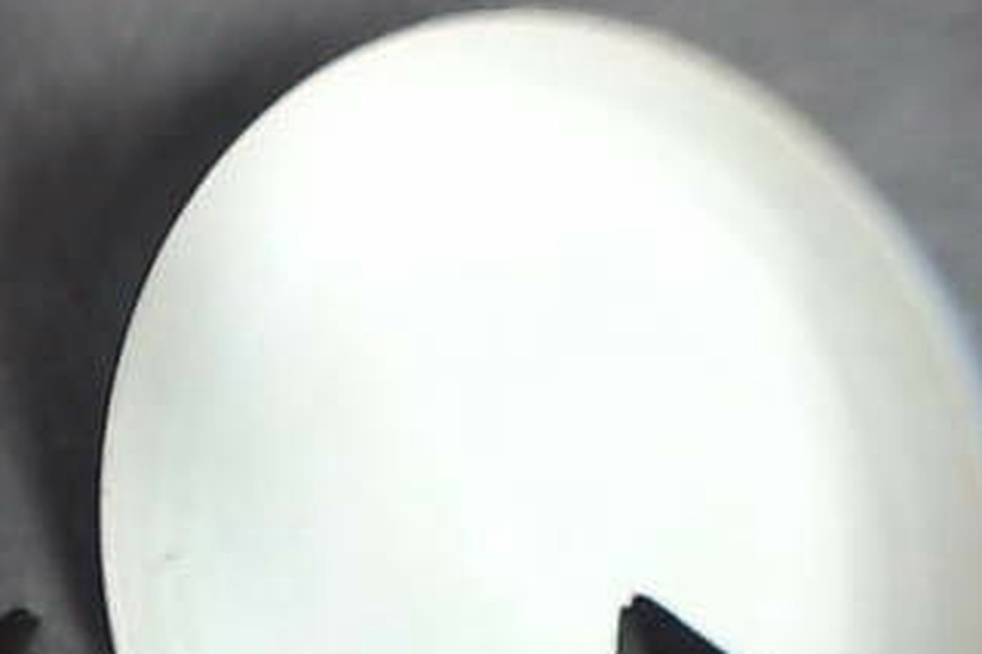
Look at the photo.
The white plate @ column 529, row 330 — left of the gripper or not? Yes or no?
No.
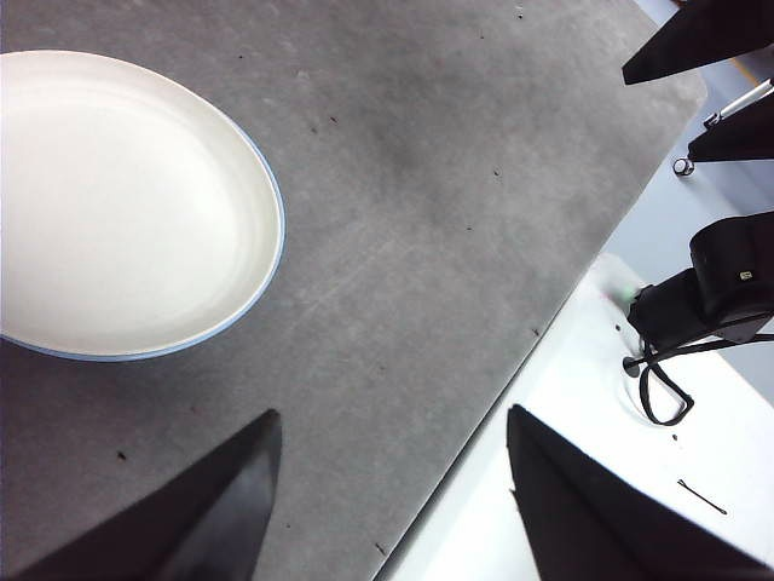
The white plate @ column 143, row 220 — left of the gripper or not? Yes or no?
Yes.
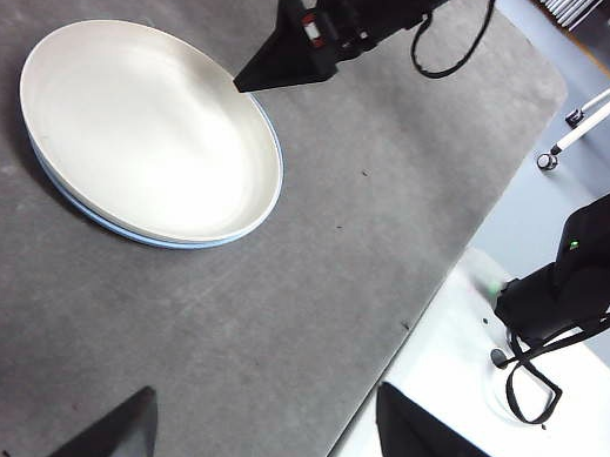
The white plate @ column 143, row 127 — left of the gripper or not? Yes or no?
Yes.
